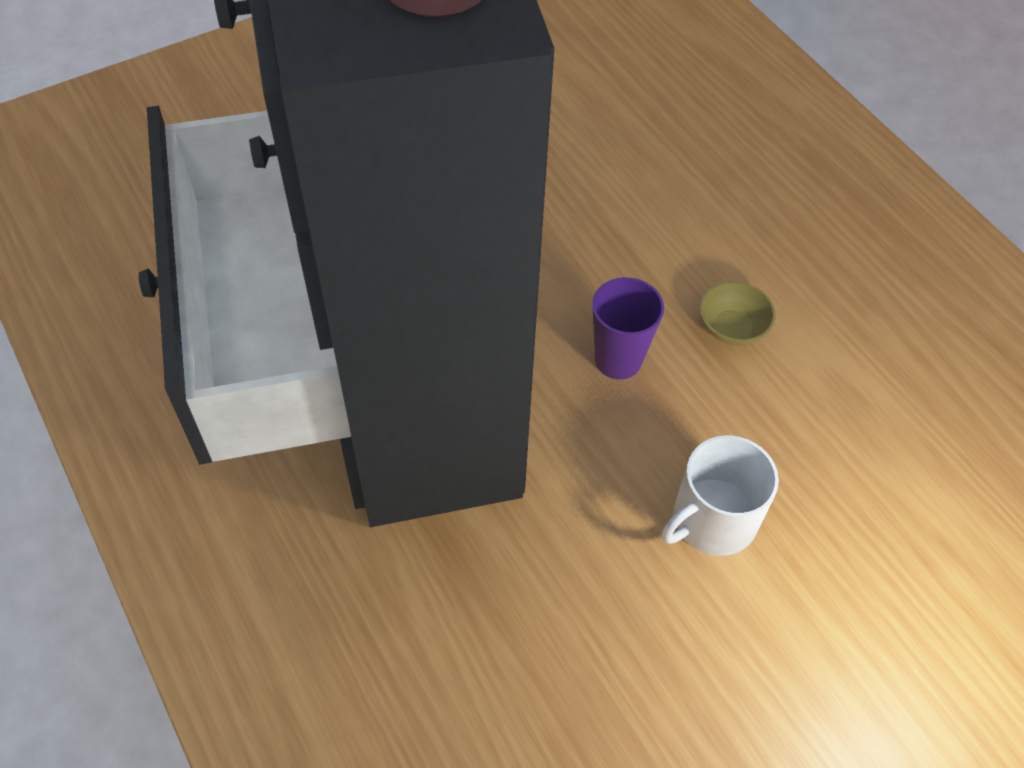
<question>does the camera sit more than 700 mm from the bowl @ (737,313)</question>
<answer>yes</answer>
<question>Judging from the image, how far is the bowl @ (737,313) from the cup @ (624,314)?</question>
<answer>approx. 154 mm</answer>
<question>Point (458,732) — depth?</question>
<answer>approx. 1031 mm</answer>
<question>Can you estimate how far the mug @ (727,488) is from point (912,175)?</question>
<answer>approx. 555 mm</answer>
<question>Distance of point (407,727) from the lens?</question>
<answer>approx. 1032 mm</answer>
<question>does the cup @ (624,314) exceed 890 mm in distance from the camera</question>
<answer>yes</answer>
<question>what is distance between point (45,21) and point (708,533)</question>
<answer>approx. 2380 mm</answer>
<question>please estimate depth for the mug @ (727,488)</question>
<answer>approx. 1174 mm</answer>
